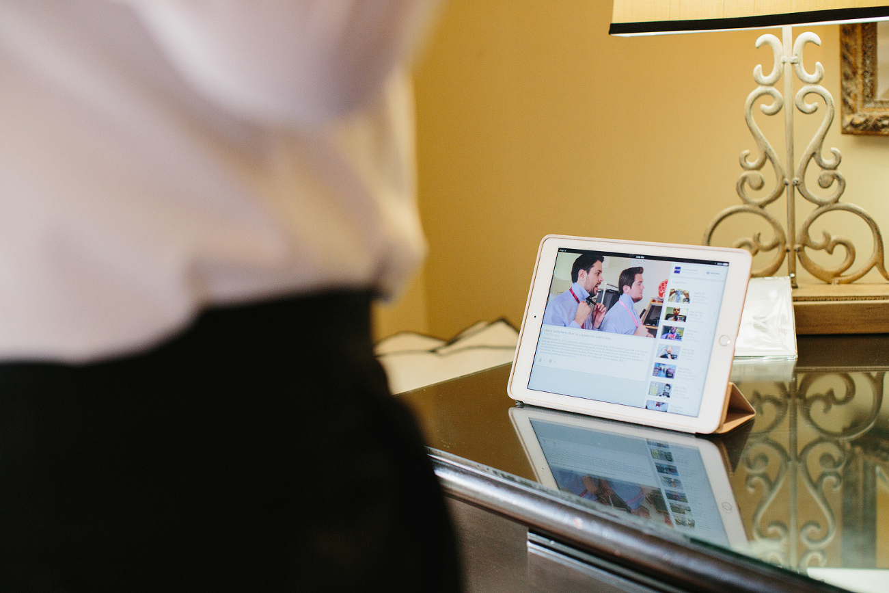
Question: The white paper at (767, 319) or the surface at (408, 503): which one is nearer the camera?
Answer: surface at (408, 503)

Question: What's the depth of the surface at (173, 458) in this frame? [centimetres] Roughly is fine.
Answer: 58

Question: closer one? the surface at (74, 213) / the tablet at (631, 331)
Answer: surface at (74, 213)

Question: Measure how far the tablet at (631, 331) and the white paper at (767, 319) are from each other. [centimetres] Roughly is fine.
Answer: 32

